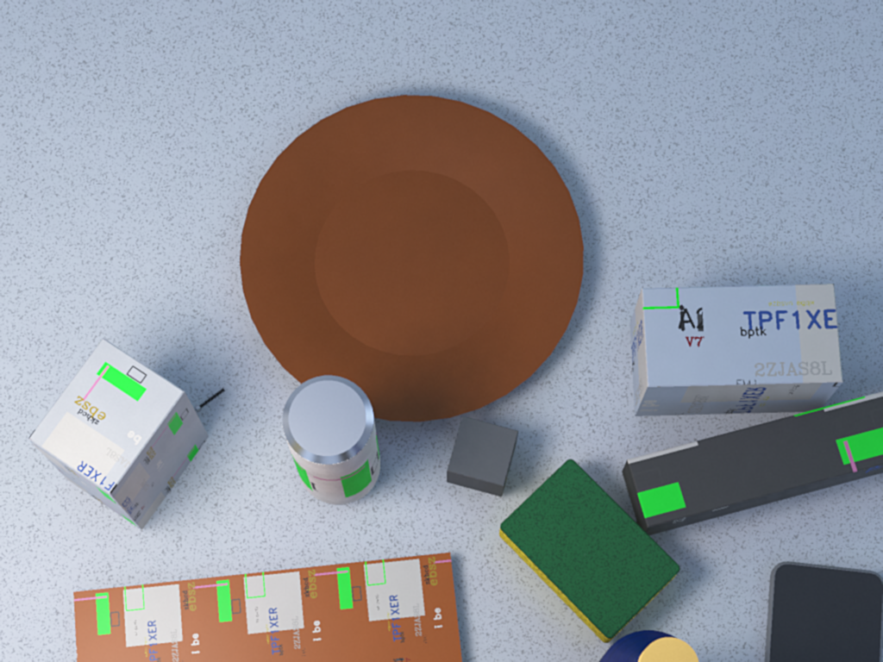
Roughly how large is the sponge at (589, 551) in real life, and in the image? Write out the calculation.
True span: about 9.9 cm
Endpoints: (531, 493), (644, 607)
Span in pixels = sqrt((644 - 531)^2 + (607 - 493)^2) = 161 px
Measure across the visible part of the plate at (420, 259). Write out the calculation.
True span: about 22.5 cm
Endpoints: (259, 185), (567, 326)
Span in pixels = sqrt((567 - 259)^2 + (326 - 185)^2) = 339 px
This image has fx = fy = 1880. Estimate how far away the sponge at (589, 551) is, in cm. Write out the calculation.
Depth = focal length * true span / span in pixels = 1880 * 9.9 / 161 = 115.6 cm
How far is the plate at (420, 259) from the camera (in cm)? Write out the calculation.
Depth = focal length * true span / span in pixels = 1880 * 22.5 / 339 = 124.8 cm
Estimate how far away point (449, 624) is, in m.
1.18
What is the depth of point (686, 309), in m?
1.16
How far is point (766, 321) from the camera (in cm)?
116.1
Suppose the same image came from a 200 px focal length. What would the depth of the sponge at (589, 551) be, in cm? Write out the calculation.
Depth = focal length * true span / span in pixels = 200 * 9.9 / 161 = 12.3 cm
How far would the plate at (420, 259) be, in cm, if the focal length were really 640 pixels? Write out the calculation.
Depth = focal length * true span / span in pixels = 640 * 22.5 / 339 = 42.5 cm
